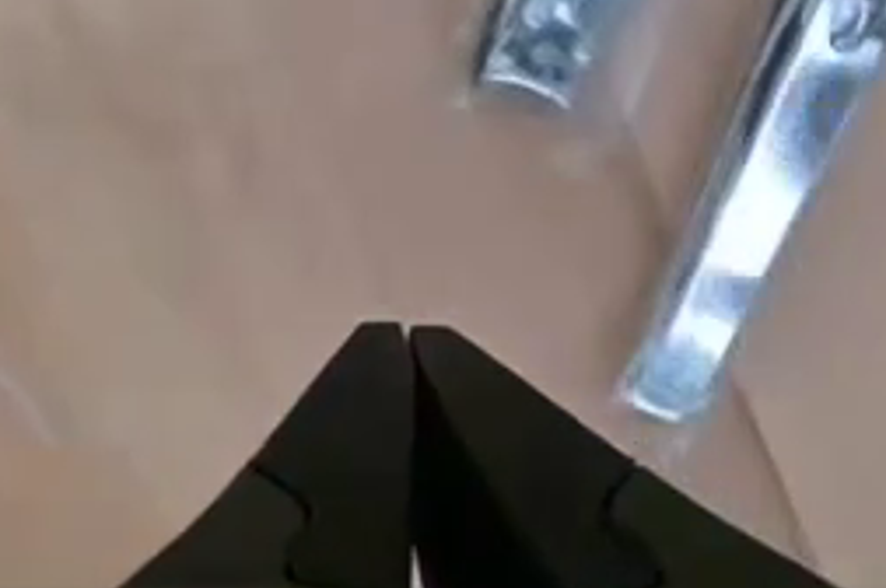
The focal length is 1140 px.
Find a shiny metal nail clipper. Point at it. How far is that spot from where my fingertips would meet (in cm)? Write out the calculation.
Where the fingertips would meet: pixel (412, 390), depth ≈ 11.0 cm
Shiny metal nail clipper: pixel (838, 19), depth ≈ 16.7 cm
Ahead = object depth − fingertip depth = 16.7 − 11.0 = 5.7 cm
Right of the fingertips ≈ 6.9 cm
Down from the fingertips ≈ -4.5 cm
Total distance = √(ahead² + right² + down²) = √(5.7² + 6.9² + (-4.5)²) = 10.0 cm
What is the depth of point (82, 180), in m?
0.17
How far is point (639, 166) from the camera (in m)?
0.17
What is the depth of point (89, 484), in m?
0.17
